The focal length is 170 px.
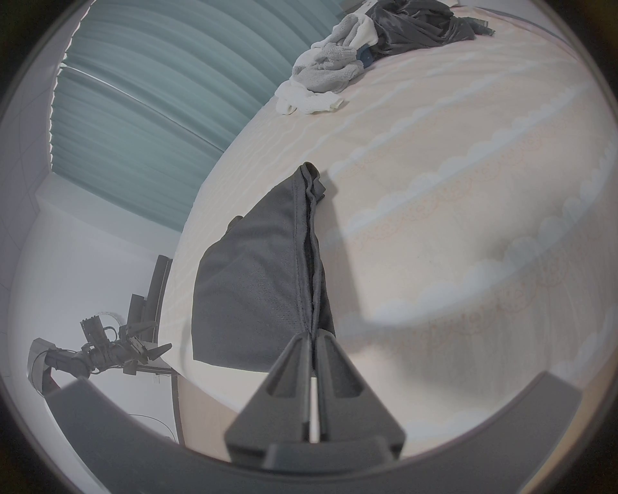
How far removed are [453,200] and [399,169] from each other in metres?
0.053

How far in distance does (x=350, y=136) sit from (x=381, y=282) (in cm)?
17.6

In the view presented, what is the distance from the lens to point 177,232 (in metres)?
2.203

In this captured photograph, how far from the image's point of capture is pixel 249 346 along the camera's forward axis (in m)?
0.147

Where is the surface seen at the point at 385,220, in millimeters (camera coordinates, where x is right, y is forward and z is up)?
(57, 118, 20)

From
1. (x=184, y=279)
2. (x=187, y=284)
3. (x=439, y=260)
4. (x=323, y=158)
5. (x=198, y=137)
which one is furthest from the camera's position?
(x=198, y=137)

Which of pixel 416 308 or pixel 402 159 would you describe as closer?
pixel 416 308

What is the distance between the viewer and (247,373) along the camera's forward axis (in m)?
0.152

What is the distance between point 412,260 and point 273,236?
0.130 meters

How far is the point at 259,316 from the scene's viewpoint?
0.149m

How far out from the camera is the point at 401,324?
0.087 metres

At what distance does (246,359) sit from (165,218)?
9.008 ft

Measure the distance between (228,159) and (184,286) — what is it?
67.3 cm

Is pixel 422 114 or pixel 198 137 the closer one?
pixel 422 114

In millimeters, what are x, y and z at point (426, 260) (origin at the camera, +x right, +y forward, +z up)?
(72, 90, -8)

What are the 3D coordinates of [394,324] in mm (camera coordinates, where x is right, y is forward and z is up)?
(52, 89, -46)

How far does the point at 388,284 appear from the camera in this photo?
0.101 metres

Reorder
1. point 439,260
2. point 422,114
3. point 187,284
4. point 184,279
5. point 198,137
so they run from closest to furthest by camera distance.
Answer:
point 439,260
point 422,114
point 187,284
point 184,279
point 198,137

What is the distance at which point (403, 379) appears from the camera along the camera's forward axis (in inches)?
2.85

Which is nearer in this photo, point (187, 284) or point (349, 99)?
point (349, 99)

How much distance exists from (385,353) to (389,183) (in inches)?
4.97

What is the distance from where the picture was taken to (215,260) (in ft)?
0.808

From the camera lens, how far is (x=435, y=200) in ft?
0.314
